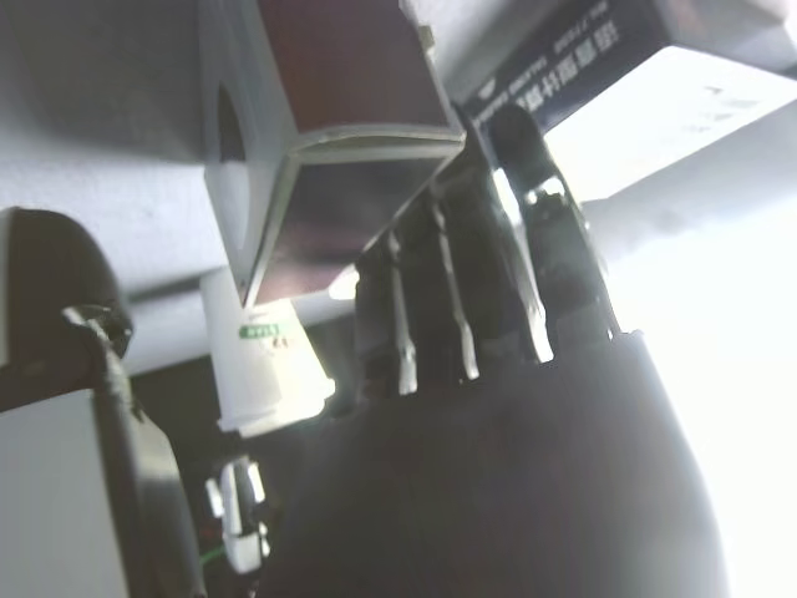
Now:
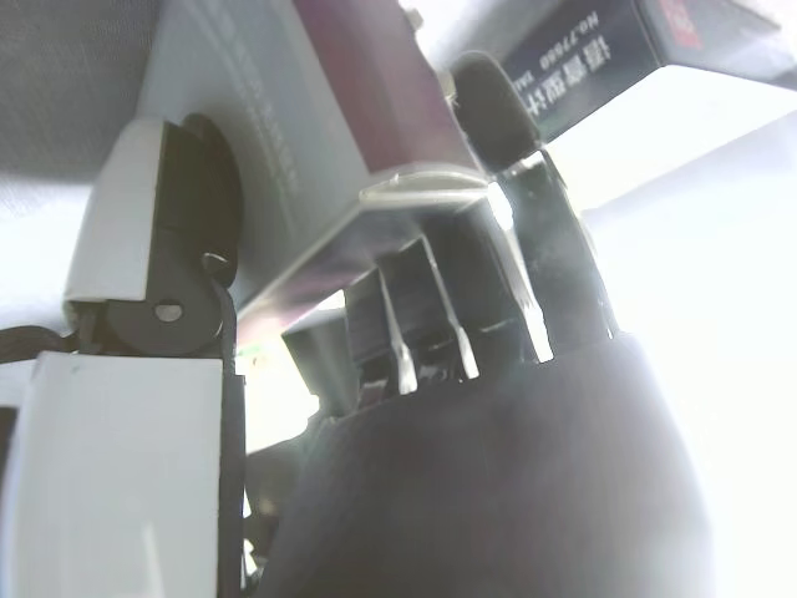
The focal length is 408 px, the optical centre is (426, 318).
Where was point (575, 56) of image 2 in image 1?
[587, 40]
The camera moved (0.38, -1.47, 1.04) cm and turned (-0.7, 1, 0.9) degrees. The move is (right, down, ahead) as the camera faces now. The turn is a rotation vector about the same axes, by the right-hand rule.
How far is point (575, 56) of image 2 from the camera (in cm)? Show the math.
Same point in image 1: (587, 40)
Lens distortion: small
With the camera's turn undone = (587, 40) rotated by (0.7, -1, -0.9) degrees = (576, 32)
Parallax in y = 32 - 56 = -24 px
Pixels from centre = 32 - 318 = -286 px
Depth = (focal length × move down - pixels from centre × move ahead) / parallax = (408 × (-1.47) - (-286) × 1.04) / (-24) = (-599.76 - (-297.44)) / (-24) = -302.32 / (-24) = 12.6 cm
